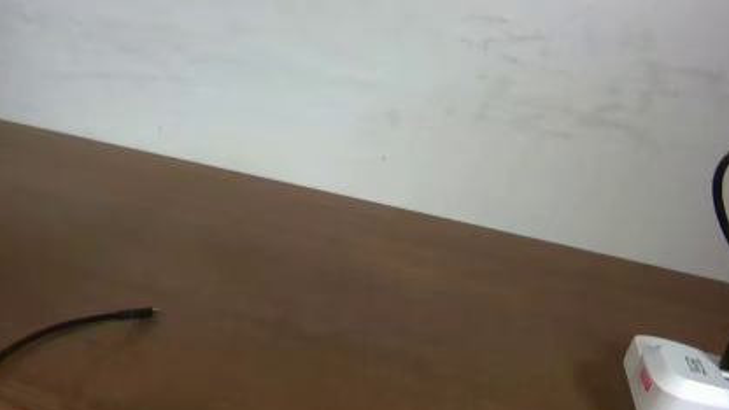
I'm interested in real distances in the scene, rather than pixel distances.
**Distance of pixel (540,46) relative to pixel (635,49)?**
They're about 82 mm apart.

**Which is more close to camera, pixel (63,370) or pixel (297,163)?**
I'd say pixel (63,370).

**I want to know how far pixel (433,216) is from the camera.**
Its depth is about 639 mm.

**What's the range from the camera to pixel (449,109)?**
Maybe 595 mm.

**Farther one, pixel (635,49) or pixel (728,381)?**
Looks like pixel (635,49).

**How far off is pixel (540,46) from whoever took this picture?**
About 558 mm from the camera.

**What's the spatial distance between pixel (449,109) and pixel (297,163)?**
About 178 mm apart.

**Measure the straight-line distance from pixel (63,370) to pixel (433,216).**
Close to 414 mm.

